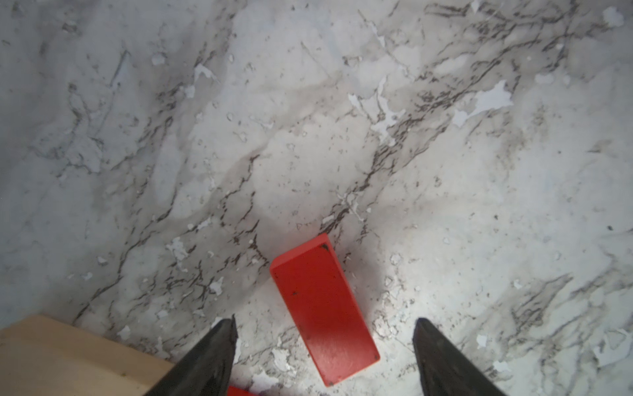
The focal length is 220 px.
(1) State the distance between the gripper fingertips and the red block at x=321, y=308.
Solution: About 0.3 in
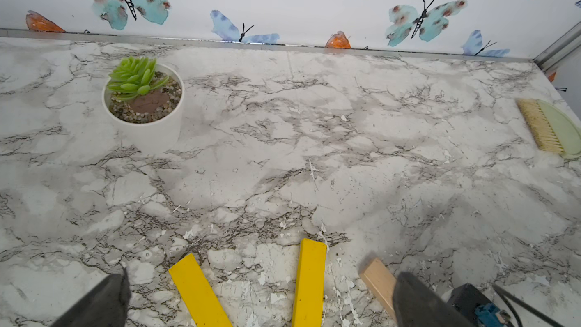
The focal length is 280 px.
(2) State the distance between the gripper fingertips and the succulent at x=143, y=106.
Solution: About 10.6 in
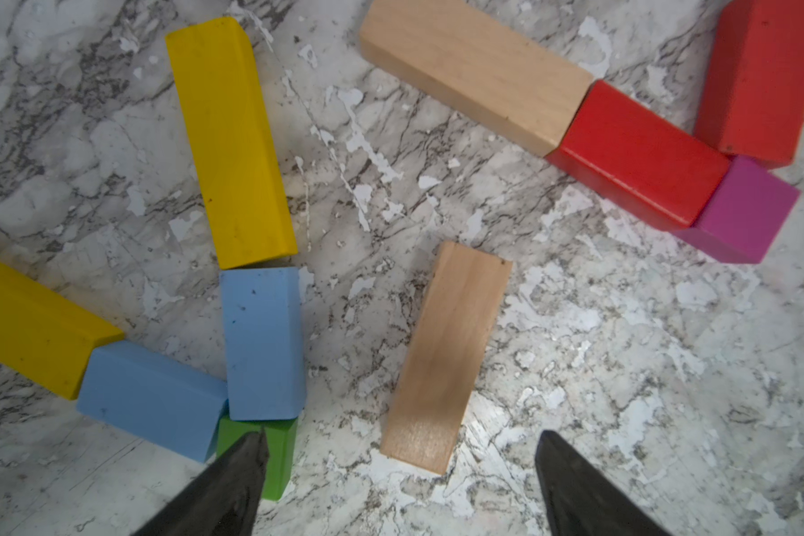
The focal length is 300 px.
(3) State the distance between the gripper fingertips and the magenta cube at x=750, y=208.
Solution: About 6.3 in
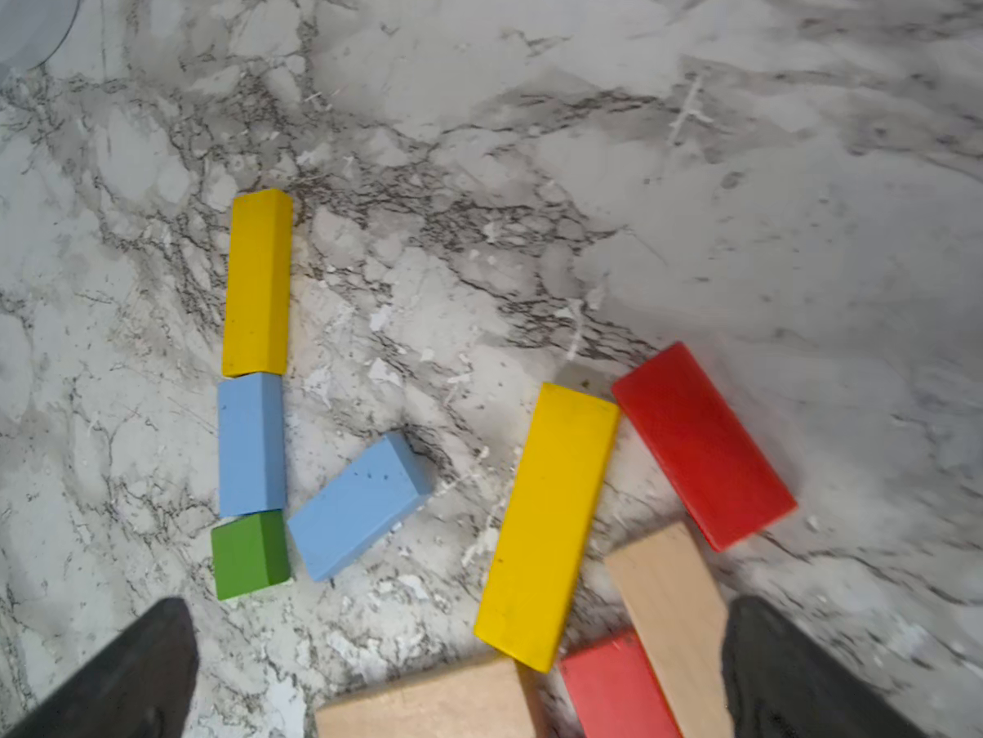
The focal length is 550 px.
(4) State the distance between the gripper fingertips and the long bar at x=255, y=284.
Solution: About 8.5 in
